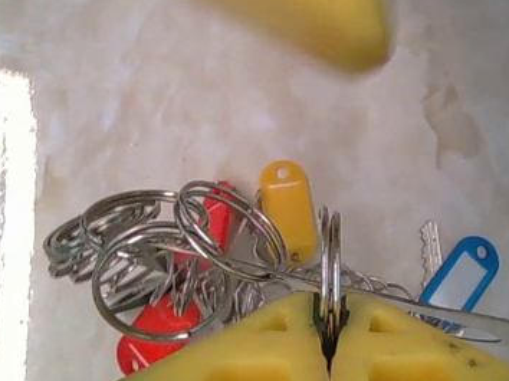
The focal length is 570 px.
[request] Once the picture is given a quarter turn to the left, is the yellow-tagged key at (285, 181) positioned lower or higher than the red tag at (137, 354)?
[reply] higher
[request] A caption banner slides in from one edge of the photo. From which edge, bottom or top, must it come to cover the yellow-tagged key at (285, 181) before the red tag at (137, 354)?
[reply] top
[request] Which way should the wrist shift in the image, left or right, to go from hovering above the red tag at (137, 354) to hovering above the yellow-tagged key at (285, 181)?
[reply] right
